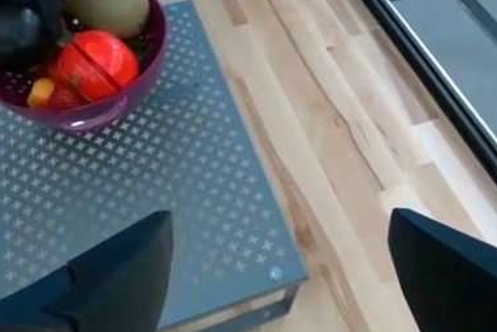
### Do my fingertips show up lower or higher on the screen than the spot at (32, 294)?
higher

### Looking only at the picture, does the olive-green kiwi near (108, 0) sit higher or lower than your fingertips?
higher

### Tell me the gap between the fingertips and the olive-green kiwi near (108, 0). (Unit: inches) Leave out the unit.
11.8

